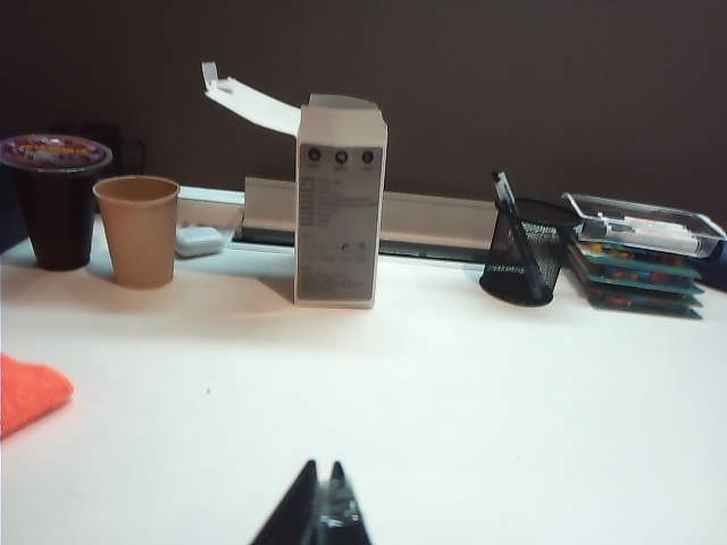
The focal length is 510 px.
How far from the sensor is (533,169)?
0.729 meters

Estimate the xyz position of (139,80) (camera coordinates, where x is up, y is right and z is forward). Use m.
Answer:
(0.244, -0.294, 0.652)

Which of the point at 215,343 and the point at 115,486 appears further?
the point at 215,343

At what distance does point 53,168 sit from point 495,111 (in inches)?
20.37

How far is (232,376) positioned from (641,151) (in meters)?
0.637

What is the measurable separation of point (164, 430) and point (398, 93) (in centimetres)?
50.4

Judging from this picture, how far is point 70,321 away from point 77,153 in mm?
162

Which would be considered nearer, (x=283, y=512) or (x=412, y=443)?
(x=283, y=512)

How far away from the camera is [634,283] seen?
586 millimetres

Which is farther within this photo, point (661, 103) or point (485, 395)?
point (661, 103)

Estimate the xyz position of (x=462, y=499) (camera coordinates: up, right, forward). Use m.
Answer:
(-0.139, 0.055, 0.319)

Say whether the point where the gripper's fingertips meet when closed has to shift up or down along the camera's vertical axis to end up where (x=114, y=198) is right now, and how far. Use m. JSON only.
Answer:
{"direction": "up", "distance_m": 0.110}

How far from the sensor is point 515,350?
0.480 meters

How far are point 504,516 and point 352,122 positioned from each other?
31.2 centimetres

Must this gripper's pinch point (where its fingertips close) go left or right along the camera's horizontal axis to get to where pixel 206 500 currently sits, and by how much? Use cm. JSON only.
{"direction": "left", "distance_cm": 8.7}

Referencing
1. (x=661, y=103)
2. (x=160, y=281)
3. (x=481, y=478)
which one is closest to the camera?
(x=481, y=478)

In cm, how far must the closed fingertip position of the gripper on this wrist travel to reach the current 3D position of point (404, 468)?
25.8

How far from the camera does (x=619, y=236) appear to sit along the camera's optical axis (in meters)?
0.617

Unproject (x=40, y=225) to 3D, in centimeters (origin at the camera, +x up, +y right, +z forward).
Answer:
(4.5, -30.8, 48.0)

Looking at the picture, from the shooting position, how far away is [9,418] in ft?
1.036

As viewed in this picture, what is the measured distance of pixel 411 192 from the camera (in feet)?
2.412

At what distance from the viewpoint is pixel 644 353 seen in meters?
0.503

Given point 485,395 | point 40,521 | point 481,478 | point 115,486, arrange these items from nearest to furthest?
1. point 40,521
2. point 115,486
3. point 481,478
4. point 485,395

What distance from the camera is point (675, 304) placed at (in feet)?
1.929

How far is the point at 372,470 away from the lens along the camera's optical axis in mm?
330

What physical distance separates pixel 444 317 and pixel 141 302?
0.952 feet

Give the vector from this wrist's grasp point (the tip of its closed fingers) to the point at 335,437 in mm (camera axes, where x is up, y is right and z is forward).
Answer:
(-74, -16, 258)
